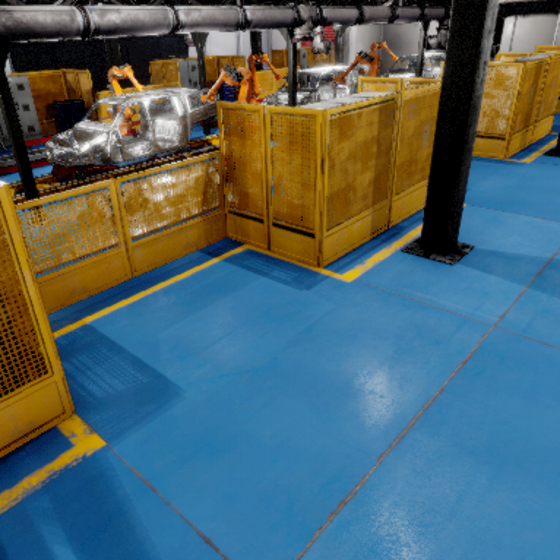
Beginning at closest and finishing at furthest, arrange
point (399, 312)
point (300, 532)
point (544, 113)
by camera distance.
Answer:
1. point (300, 532)
2. point (399, 312)
3. point (544, 113)

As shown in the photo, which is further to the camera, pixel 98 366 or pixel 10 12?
pixel 10 12

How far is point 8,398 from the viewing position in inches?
151

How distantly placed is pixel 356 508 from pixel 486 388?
196 centimetres

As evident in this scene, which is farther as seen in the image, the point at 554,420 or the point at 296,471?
the point at 554,420

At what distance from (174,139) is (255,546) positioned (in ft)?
38.1

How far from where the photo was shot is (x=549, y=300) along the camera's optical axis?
6.15 metres

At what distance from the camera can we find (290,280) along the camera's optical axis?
6.75 m

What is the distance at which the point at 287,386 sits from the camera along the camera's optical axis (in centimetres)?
473

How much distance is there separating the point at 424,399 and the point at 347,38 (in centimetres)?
2651

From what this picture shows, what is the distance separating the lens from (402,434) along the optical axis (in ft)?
13.7

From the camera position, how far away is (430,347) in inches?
209

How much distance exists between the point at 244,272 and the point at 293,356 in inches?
84.7

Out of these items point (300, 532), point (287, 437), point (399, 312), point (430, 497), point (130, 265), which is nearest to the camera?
point (300, 532)

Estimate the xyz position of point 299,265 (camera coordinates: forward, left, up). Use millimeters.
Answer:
(7169, -272, 220)

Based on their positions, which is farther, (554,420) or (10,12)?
(10,12)

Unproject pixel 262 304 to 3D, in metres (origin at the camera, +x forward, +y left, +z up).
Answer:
(6.15, 0.25, -0.33)

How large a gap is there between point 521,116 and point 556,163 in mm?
1545

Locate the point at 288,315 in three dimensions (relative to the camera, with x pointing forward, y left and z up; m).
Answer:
(5.92, -0.10, -0.44)

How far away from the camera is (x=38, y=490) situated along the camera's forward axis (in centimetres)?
364

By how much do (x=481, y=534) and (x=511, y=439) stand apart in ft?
3.40

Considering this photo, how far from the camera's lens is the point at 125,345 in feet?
17.6

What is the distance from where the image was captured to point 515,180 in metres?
10.7
